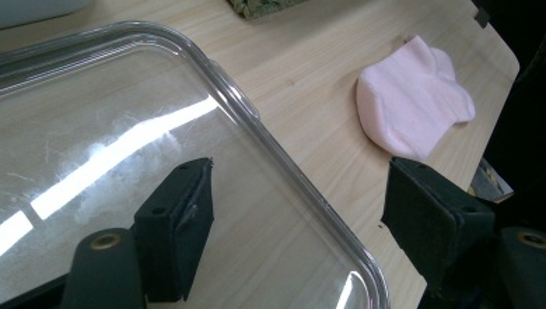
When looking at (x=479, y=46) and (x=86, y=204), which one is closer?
(x=86, y=204)

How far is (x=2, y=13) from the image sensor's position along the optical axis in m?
0.12

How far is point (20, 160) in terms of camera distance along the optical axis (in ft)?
0.36

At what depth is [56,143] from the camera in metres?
0.12

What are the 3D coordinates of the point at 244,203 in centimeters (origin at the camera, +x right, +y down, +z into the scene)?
(-1.4, 2.4, 14.8)

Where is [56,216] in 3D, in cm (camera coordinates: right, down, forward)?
(-8.0, 2.3, 11.0)

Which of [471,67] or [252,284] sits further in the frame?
[471,67]

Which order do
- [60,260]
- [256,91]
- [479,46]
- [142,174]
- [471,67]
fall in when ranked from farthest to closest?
[479,46] > [471,67] > [256,91] > [142,174] > [60,260]

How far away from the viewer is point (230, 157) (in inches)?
6.04

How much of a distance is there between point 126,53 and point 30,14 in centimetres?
3.8

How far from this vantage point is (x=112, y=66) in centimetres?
14.2

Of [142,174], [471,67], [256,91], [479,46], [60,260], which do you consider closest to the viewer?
[60,260]

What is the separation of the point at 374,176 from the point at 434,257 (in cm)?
12.9

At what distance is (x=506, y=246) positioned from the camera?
2.45 inches

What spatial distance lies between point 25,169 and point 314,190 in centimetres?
12.9

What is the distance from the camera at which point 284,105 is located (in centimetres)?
18.6

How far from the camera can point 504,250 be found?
6.2 cm

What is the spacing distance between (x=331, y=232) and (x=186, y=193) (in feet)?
0.35

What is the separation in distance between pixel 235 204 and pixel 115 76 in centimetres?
8.2

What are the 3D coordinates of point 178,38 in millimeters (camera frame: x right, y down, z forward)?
(-51, -63, 165)

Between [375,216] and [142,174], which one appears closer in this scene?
[142,174]

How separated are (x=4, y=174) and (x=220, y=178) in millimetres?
81

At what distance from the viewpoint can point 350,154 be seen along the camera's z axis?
197 millimetres
